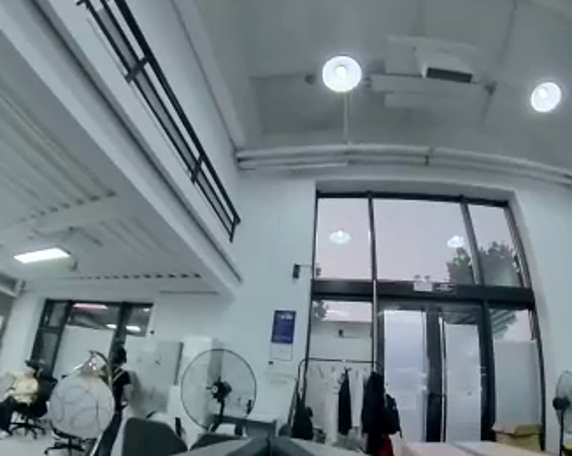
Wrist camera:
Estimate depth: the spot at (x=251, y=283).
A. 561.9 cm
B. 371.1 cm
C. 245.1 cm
B. 371.1 cm
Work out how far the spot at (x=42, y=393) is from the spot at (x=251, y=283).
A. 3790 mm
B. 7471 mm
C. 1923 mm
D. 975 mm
A. 3790 mm
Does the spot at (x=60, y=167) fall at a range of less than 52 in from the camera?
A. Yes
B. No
B. No
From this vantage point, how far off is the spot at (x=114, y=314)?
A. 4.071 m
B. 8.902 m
A. 4.071 m
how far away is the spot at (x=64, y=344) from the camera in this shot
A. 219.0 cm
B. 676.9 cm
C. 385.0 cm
C. 385.0 cm
